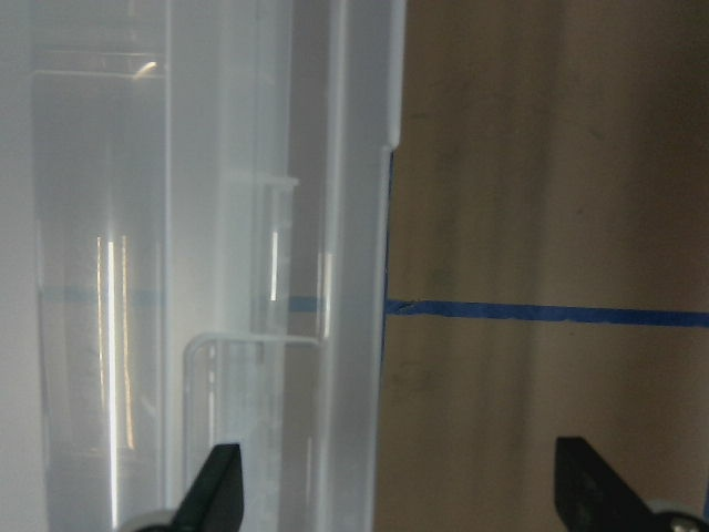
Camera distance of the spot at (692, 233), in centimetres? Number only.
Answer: 32.6
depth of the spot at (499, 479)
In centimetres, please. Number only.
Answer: 34.7
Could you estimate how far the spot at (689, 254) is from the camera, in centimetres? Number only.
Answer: 32.8
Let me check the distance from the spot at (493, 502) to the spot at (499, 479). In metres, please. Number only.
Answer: 0.017
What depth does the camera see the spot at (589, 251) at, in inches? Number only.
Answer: 12.9
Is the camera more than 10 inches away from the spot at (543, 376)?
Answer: yes
